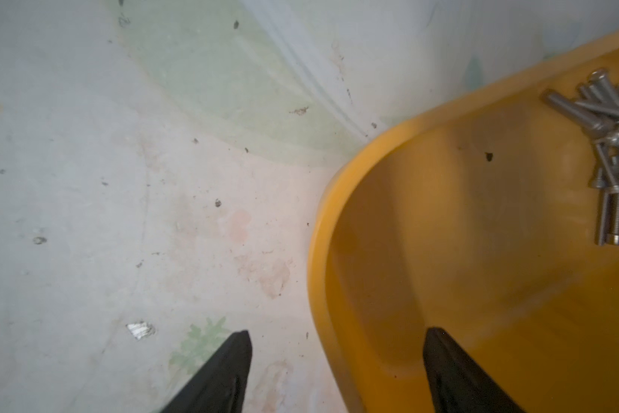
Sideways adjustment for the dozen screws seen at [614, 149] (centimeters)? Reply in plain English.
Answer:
Around 20.1 cm right.
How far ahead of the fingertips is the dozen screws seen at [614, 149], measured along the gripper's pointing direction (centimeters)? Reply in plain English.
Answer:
About 11.4 cm along the axis.
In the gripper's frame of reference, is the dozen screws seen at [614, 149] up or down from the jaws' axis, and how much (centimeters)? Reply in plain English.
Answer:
Roughly 3.5 cm up.
